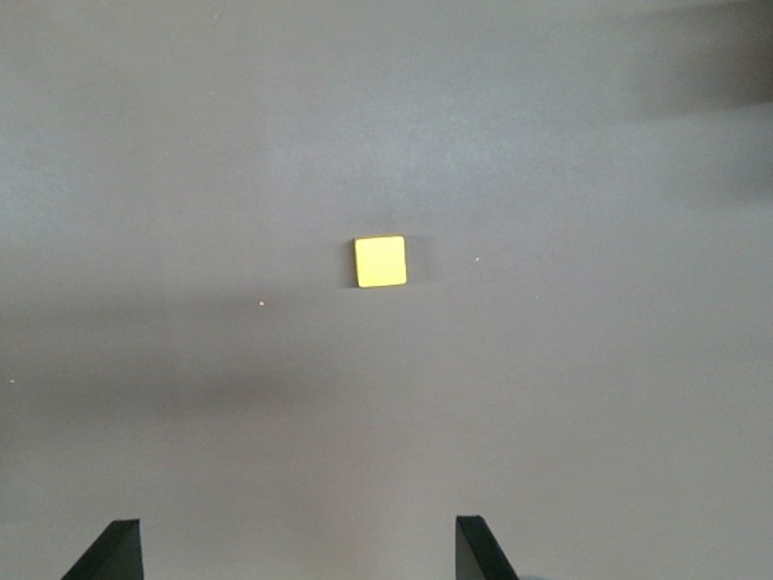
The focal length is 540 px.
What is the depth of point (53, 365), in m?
0.634
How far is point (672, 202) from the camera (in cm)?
58.0
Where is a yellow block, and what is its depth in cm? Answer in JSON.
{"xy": [378, 254], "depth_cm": 55.5}
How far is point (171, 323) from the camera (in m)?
0.620
